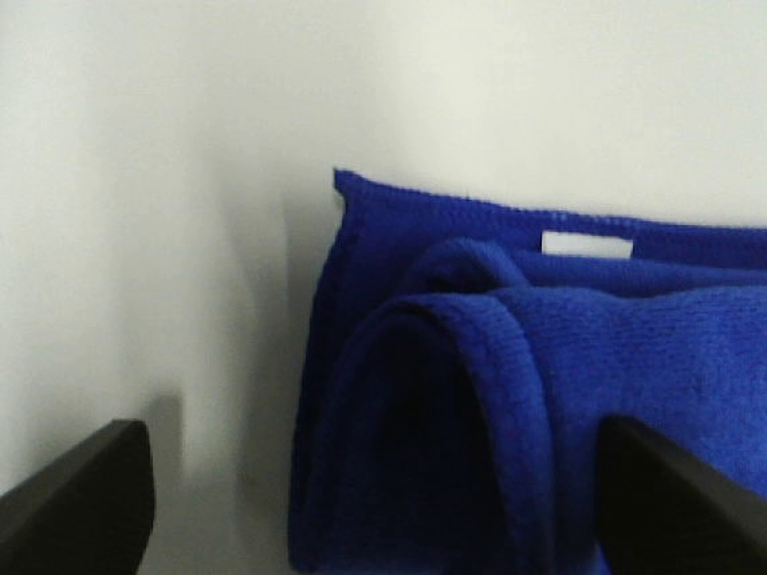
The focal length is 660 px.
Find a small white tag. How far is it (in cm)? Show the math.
Pixel: (586, 243)
Edges: (541, 242), (632, 249)
Apparent size = √((632 - 541)² + (249 - 242)²) = 91 px
True size ≈ 2.6 cm
Depth = focal length × true size / apparent size = 660 × 2.6 / 91 = 18.9 cm
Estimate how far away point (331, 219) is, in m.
0.168
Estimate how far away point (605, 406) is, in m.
0.116
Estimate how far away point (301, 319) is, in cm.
16.3
